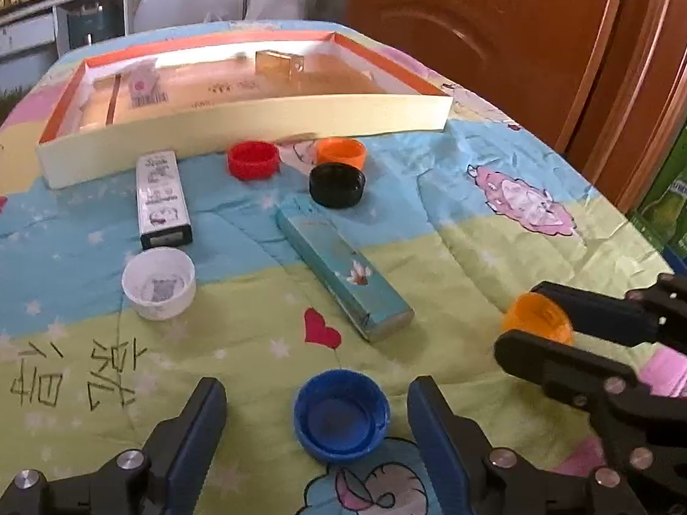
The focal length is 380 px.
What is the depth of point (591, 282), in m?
0.186
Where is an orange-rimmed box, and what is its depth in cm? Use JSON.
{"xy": [304, 99], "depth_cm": 21.9}
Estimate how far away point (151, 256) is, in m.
0.148
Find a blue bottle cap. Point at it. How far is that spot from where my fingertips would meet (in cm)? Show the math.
Where the fingertips would meet: at (318, 385), depth ≈ 13.1 cm
Blue bottle cap: at (341, 415), depth ≈ 12.2 cm
Ahead = object depth - fingertip depth = 12.2 - 13.1 = -0.9 cm
Right of the fingertips ≈ 0.8 cm
Down from the fingertips ≈ 0.9 cm
Distance = sqrt(ahead^2 + right^2 + down^2) = sqrt((-0.9)^2 + 0.8^2 + 0.9^2) = 1.5 cm
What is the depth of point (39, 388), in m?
0.110
